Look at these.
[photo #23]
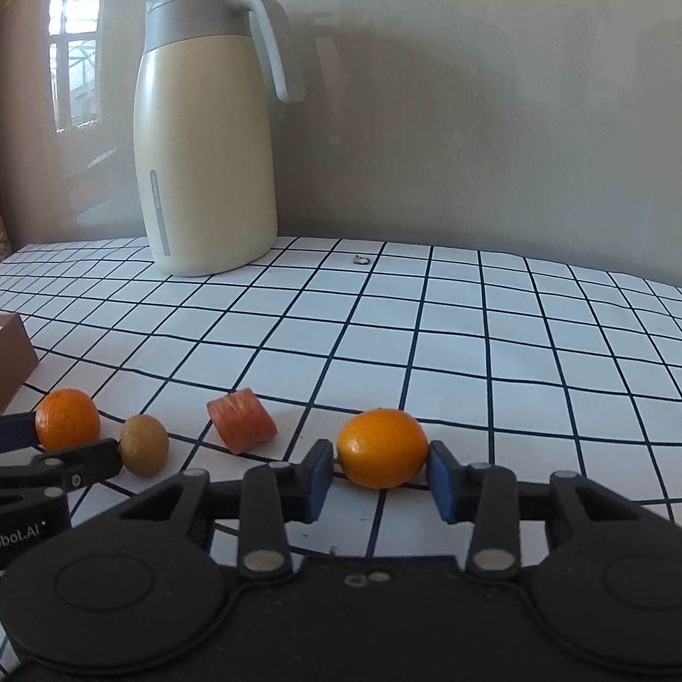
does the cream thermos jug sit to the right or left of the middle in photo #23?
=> left
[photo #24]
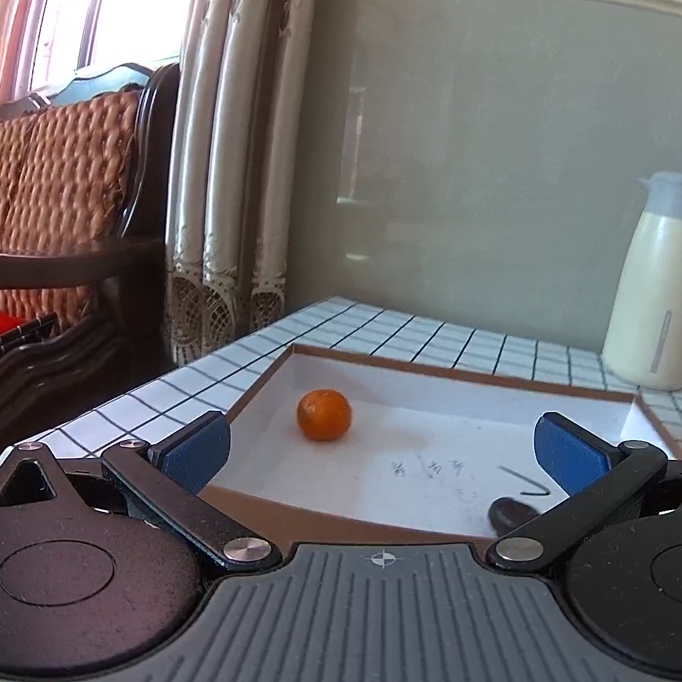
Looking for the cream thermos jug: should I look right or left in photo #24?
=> right
